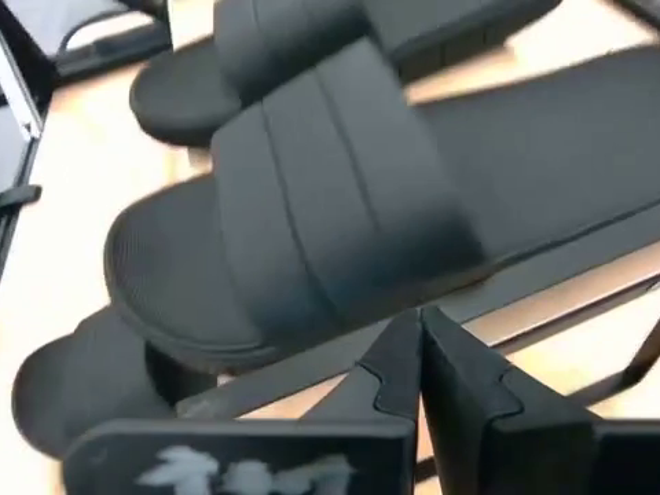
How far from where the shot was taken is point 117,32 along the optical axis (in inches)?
26.72

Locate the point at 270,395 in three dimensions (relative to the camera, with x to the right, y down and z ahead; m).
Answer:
(-0.016, 0.041, 0.125)

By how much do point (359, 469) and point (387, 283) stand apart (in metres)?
0.09

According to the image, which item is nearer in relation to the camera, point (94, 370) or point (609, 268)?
point (609, 268)

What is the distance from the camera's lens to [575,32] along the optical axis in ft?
1.54

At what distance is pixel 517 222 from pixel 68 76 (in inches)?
27.52

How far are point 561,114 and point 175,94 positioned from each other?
18.1cm

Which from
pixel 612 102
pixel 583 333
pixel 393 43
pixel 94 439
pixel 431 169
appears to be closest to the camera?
pixel 94 439

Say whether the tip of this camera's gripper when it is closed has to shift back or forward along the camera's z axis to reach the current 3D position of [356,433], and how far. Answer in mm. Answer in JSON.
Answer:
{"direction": "back", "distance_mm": 73}

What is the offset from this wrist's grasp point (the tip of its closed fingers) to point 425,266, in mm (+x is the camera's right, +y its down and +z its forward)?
(6, -14, 18)

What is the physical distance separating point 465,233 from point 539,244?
0.03 m

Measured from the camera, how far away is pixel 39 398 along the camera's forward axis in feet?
1.00

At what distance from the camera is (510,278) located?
0.12 metres

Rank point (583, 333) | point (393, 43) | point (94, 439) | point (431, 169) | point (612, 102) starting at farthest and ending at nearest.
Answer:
1. point (583, 333)
2. point (393, 43)
3. point (612, 102)
4. point (431, 169)
5. point (94, 439)

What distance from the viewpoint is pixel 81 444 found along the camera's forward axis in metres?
0.04

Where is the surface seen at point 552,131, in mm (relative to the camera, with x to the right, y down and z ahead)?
(77, -41, 148)

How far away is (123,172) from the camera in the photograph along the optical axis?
50.7 centimetres

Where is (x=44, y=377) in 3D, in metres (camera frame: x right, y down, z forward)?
(-0.191, 0.088, 0.319)

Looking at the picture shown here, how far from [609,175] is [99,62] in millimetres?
690

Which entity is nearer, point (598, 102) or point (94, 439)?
point (94, 439)

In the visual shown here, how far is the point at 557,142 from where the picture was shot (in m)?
0.14

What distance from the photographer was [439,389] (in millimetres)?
80

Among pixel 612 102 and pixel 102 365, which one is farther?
pixel 102 365

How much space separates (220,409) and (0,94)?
71.5 cm

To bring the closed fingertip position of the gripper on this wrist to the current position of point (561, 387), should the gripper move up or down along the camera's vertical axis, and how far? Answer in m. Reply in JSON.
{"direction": "down", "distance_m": 0.069}

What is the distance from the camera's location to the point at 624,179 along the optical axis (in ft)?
0.43

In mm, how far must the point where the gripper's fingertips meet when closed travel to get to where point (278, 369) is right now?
45
